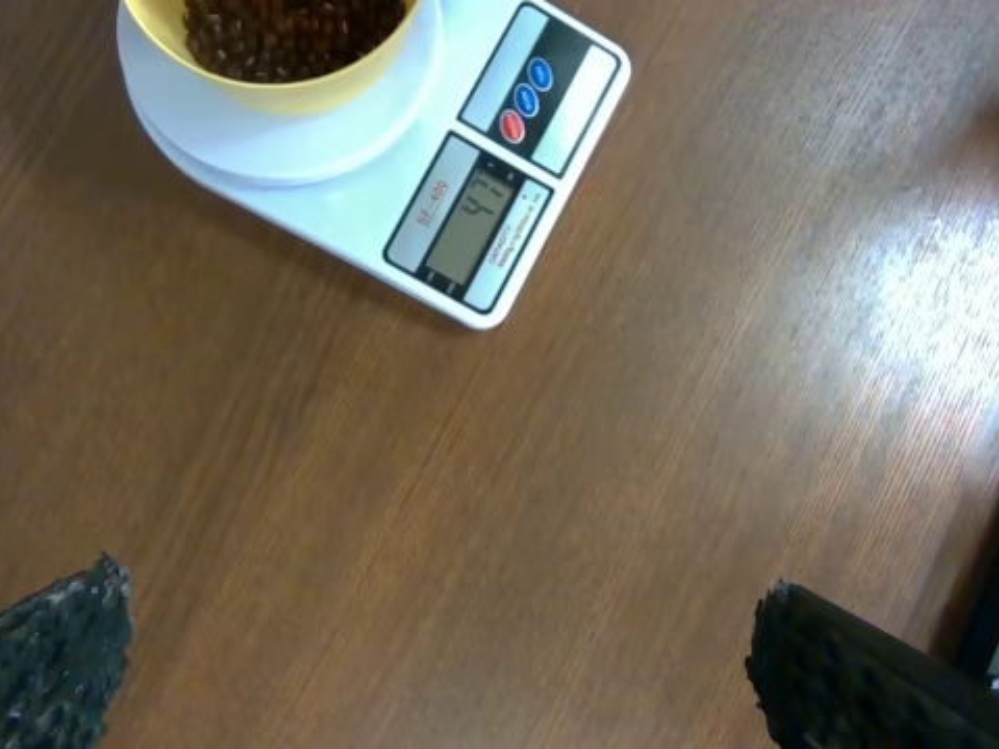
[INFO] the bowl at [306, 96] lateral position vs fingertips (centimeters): 5 to the left
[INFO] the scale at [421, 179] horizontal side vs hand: left
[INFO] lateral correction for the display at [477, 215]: right
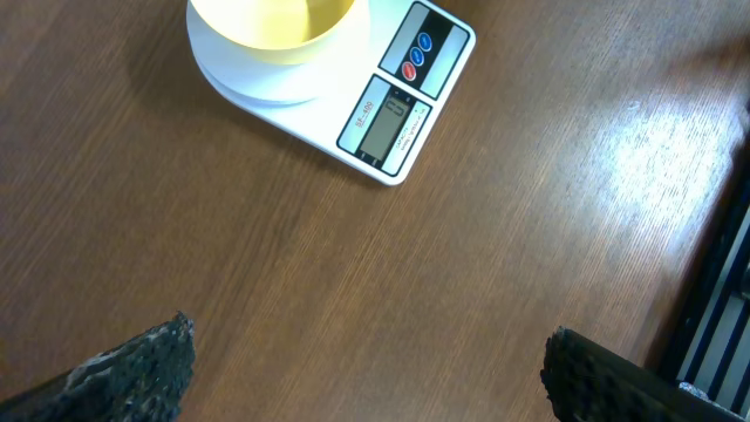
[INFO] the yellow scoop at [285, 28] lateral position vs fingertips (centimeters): 7 to the left
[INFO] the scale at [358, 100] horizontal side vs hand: left
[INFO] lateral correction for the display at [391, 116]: right
